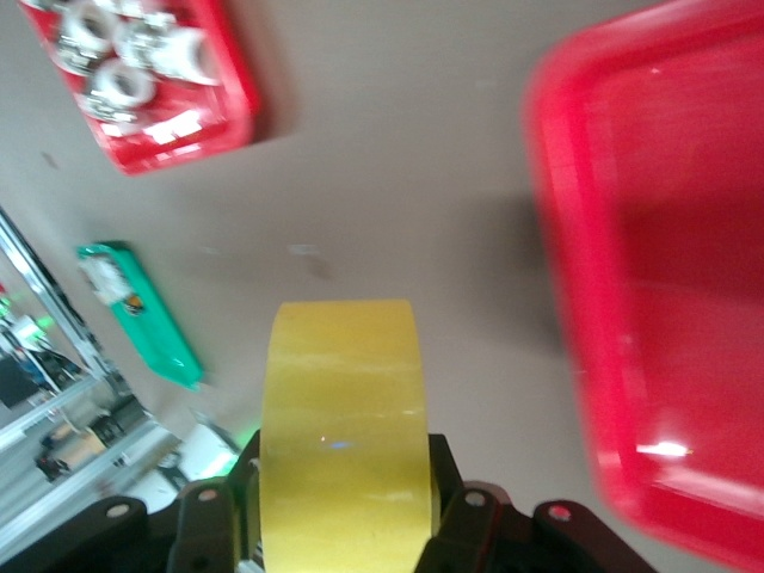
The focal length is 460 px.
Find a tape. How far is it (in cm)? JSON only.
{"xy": [346, 494], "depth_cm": 13.1}
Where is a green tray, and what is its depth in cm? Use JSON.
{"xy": [155, 334], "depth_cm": 94.1}
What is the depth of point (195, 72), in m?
0.36
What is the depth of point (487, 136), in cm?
27.8
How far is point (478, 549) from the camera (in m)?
0.09
